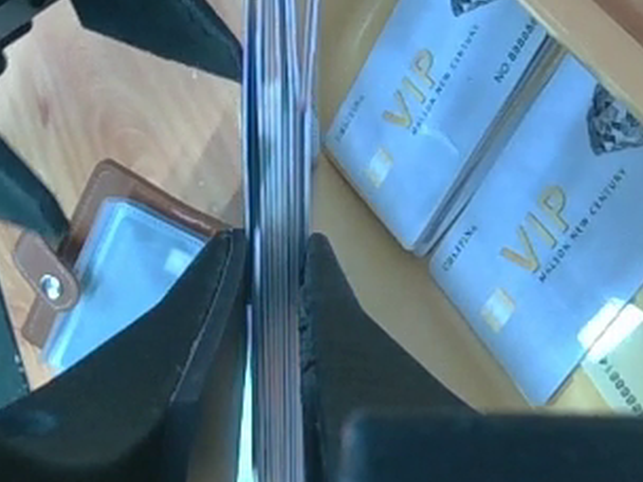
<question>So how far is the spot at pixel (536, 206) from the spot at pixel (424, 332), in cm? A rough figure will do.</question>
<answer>5 centimeters</answer>
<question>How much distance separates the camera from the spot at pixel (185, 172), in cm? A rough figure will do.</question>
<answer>40 centimeters</answer>
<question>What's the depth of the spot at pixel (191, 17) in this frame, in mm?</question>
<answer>226 millimeters</answer>
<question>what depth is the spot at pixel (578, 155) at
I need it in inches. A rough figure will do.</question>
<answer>9 inches</answer>
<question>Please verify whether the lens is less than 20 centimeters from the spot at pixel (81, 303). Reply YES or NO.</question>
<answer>NO</answer>
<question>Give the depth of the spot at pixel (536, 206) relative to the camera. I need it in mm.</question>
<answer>245 millimeters</answer>
